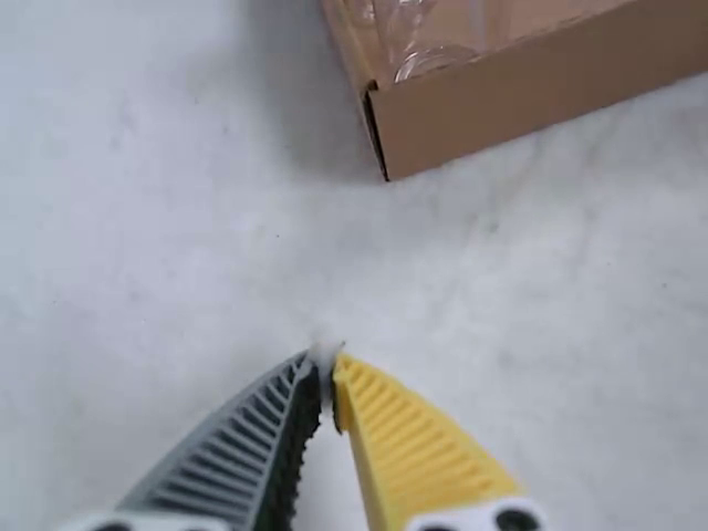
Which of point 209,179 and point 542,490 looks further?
point 209,179

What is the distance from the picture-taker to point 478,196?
0.18 metres

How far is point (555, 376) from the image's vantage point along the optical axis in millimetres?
151

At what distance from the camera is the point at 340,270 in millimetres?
175

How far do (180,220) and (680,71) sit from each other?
18.9 cm

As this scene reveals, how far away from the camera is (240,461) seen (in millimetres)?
93

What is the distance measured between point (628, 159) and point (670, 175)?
14mm

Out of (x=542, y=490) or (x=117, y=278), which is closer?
(x=542, y=490)

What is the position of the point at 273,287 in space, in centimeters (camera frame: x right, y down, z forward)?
(-2.9, 0.7, 17.7)

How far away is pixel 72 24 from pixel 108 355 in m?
0.17

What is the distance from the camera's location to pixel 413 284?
0.17m

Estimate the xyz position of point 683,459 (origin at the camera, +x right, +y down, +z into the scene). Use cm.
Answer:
(9.1, 5.4, 13.9)

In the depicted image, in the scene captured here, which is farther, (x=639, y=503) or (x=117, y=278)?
(x=117, y=278)

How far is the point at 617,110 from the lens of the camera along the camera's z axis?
0.18 m

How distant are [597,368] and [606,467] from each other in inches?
1.08

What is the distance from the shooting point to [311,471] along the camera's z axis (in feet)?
0.51

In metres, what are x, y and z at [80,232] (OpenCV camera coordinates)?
(-0.109, -0.014, 0.199)

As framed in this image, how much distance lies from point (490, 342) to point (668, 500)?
0.206 ft

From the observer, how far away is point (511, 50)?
0.469ft

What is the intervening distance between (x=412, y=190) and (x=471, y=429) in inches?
3.29

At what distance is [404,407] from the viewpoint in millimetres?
110
